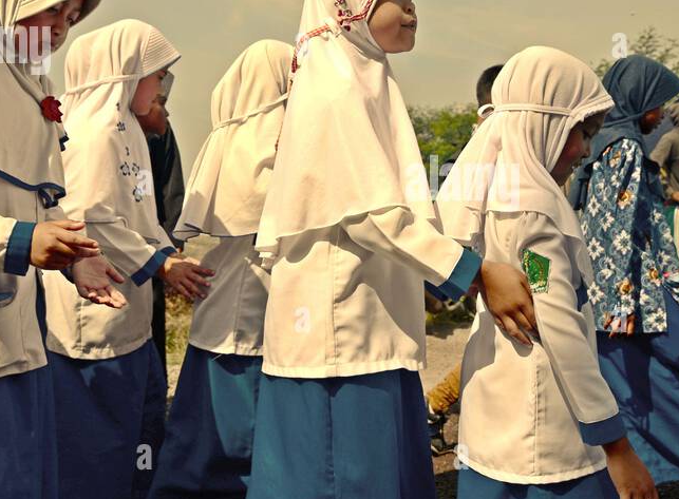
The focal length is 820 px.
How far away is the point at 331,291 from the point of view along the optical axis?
2143 millimetres

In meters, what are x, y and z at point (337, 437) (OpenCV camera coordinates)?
(0.00, 0.48, 2.12)

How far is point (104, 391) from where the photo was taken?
3.31m

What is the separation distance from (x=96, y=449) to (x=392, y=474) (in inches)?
61.9

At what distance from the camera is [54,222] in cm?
217

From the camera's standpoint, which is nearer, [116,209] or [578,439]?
[578,439]

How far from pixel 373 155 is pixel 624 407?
2.74m

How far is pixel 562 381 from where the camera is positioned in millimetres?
1976

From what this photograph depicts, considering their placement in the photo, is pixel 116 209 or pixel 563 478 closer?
pixel 563 478

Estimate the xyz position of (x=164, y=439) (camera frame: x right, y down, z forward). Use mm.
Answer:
(-711, 786, 3558)

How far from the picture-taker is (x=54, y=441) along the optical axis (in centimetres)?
250

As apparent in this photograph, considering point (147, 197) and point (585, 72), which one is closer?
point (585, 72)

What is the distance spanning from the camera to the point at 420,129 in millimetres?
12645

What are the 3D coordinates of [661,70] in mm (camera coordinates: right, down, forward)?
(1769, -992, 4299)

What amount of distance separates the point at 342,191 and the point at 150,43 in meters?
1.87

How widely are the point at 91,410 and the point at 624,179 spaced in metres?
2.72

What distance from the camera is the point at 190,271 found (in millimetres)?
3152

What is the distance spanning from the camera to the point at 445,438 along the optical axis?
529 cm

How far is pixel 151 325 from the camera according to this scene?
3483 millimetres

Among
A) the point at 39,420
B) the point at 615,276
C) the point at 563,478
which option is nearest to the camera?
the point at 563,478

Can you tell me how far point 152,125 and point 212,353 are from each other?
1081 mm

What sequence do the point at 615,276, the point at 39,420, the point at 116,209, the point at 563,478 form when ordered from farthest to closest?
the point at 615,276, the point at 116,209, the point at 39,420, the point at 563,478

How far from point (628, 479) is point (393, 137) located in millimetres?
1076
